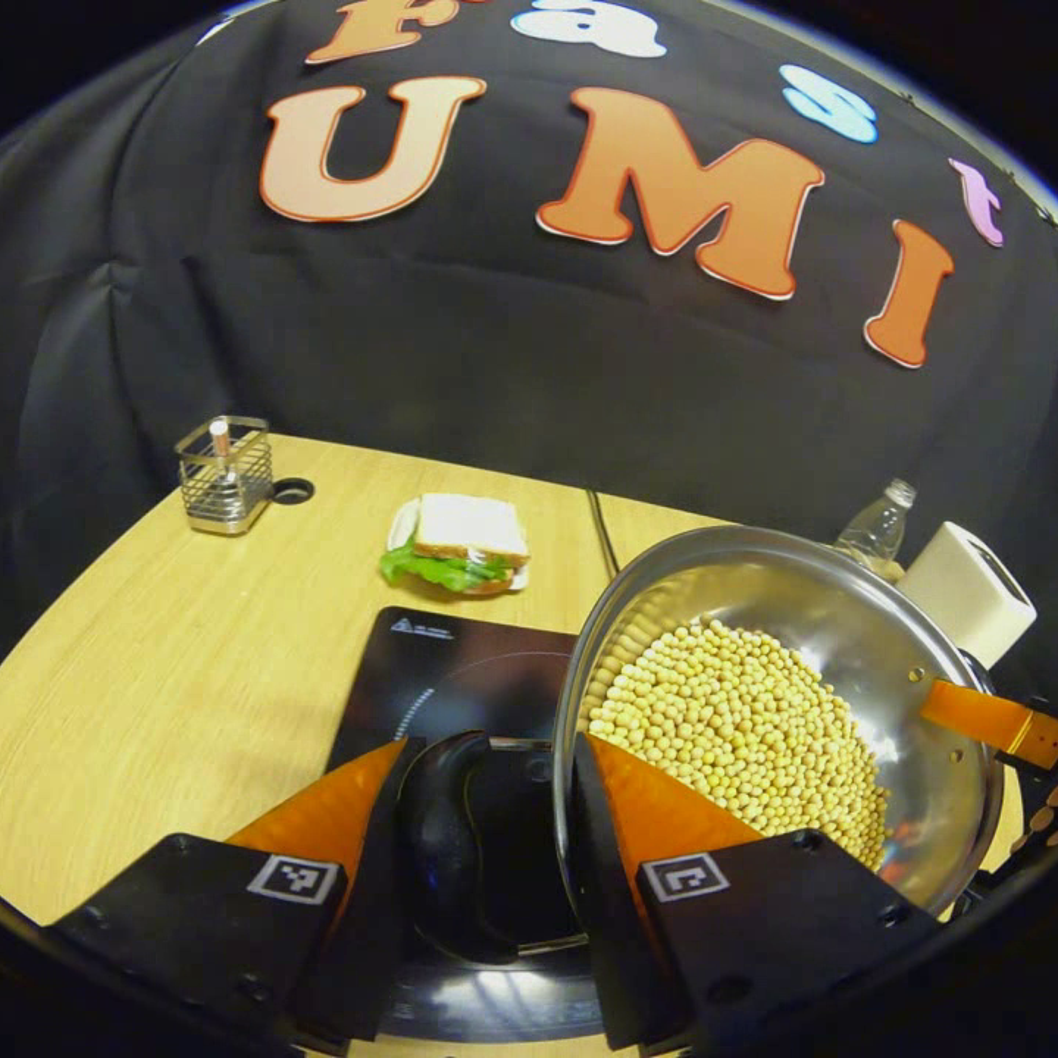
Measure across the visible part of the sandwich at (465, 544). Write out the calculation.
Physical span ≈ 14.3 cm
Edges: (391, 533), (527, 554)
Span in the image = √((527 − 391)² + (554 − 533)²) = 138 px
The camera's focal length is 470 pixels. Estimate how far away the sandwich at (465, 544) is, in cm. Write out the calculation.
Distance from the camera = focal length × physical span / span in the image = 470 × 14.3 / 138 = 48.7 cm
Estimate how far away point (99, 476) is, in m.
0.548
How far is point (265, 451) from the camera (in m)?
0.457
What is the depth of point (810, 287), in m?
0.453
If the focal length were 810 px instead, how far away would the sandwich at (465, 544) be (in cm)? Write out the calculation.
Distance from the camera = focal length × physical span / span in the image = 810 × 14.3 / 138 = 83.9 cm
